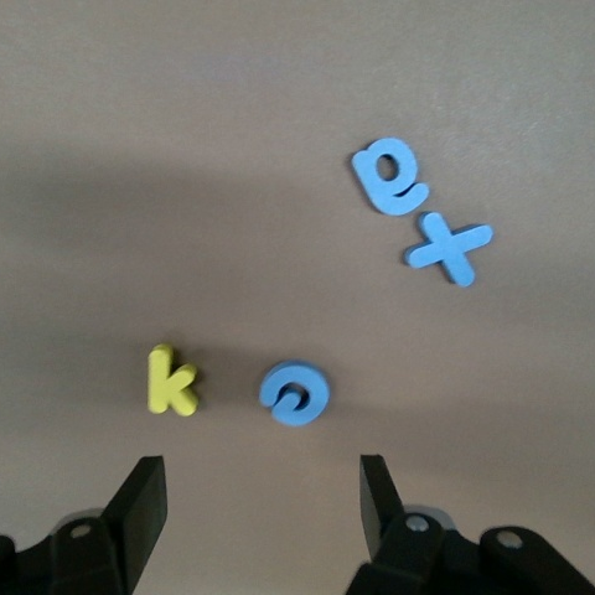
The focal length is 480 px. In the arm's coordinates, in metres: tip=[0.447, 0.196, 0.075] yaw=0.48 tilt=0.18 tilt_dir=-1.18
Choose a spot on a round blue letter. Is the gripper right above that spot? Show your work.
Round blue letter: at (294, 393)
Where the gripper would land: (271, 384)
Offset right in the image: about 0.010 m
Offset up in the image: about -0.004 m
Image right, in the arm's axes = (cos(yaw), sin(yaw)) = (cos(0.48), sin(0.48)) = (0.887, 0.462)
Image up, in the arm's axes = (-sin(yaw), cos(yaw)) = (-0.462, 0.887)
Move = offset right * image right + offset up * image up = 0.010 * (0.887, 0.462) + (-0.004) * (-0.462, 0.887) = (0.011, 0.001) m
Target = tip + move = (0.447, 0.196) + (0.011, 0.001) = (0.458, 0.197) m
Length of the move = sqrt(0.011^2 + 0.001^2) = 0.011 m
Lined up (within 0.02 m)? 0.011 < 0.02, so yes
